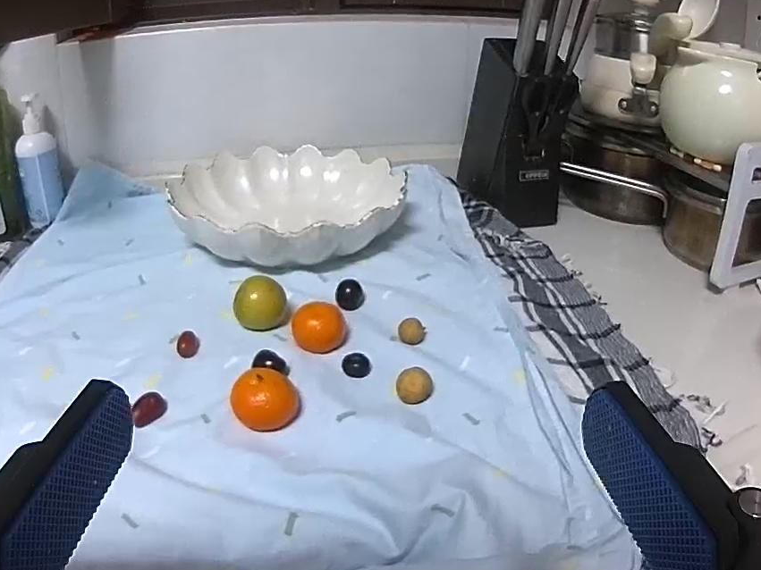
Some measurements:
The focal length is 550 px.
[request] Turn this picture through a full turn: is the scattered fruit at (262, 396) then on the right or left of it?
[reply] left
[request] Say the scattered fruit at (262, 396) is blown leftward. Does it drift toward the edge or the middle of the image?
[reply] the edge
